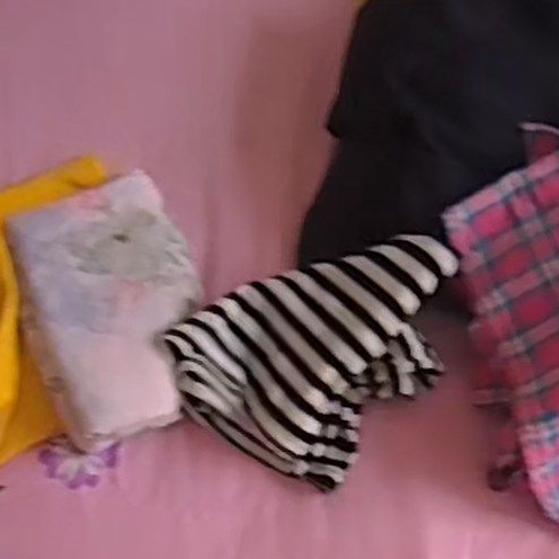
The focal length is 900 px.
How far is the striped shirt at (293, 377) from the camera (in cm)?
69.5
